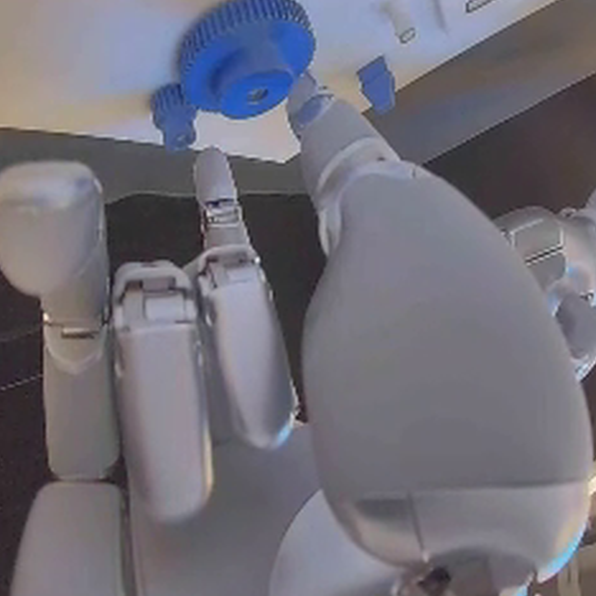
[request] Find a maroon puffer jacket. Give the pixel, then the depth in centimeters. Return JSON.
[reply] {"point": null, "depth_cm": null}
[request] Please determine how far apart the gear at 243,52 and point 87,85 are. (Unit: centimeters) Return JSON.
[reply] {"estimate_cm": 6.6}
